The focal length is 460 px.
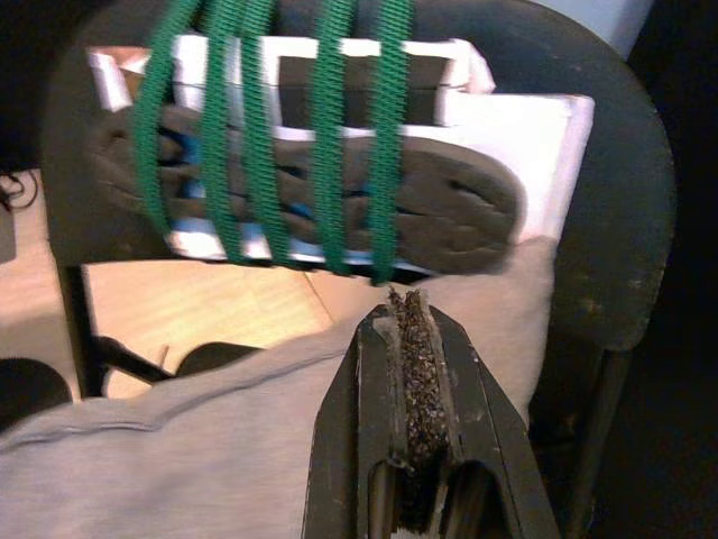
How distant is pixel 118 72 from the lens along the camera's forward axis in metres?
0.245

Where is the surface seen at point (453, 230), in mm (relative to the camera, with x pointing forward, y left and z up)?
(219, -46, 16)

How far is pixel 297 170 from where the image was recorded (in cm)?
23.1

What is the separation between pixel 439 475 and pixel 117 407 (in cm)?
18.5

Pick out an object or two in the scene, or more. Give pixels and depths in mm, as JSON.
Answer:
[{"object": "grey fabric", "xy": [201, 438], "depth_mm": 195}]

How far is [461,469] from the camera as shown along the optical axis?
0.217 ft

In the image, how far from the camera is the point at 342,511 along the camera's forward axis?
6.0 centimetres

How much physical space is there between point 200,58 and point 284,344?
0.151 m

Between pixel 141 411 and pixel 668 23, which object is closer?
pixel 141 411

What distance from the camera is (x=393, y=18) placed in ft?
0.682

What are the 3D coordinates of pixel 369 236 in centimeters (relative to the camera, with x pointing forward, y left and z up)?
(23.8, -0.5, 1.4)

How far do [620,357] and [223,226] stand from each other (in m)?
0.245

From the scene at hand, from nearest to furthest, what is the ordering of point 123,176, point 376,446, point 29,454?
point 376,446, point 29,454, point 123,176

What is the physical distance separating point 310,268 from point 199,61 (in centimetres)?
12.5

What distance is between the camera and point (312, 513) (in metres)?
0.061

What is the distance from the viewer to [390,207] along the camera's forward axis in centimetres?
22.3

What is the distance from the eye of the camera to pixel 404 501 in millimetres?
69

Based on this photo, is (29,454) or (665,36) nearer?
(29,454)
